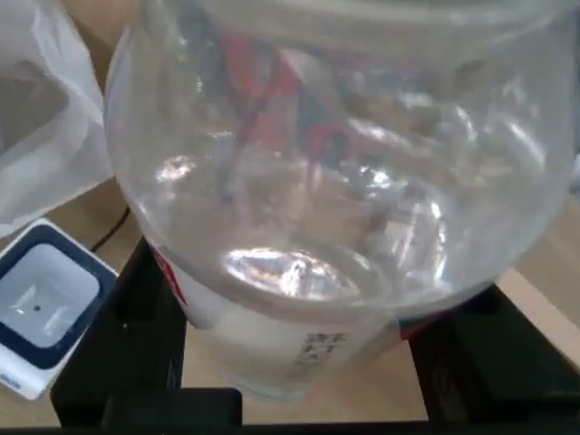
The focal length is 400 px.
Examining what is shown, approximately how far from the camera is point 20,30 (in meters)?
0.376

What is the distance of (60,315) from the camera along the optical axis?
33.1 cm

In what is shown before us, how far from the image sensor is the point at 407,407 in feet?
1.628

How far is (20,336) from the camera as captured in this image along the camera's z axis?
1.018ft

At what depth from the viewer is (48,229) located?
1.147 ft

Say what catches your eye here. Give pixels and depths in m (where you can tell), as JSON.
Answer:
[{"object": "scanner", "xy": [26, 303], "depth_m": 0.321}, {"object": "bottle", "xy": [343, 207]}]

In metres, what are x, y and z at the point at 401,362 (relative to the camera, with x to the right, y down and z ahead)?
(0.141, 0.185, 0.526)

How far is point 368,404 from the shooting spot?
467 mm

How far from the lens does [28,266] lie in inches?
13.09

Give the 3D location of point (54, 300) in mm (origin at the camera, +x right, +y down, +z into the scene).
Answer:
(-208, 74, 333)

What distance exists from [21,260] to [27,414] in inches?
5.11

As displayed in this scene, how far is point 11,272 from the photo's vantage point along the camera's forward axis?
0.324 meters
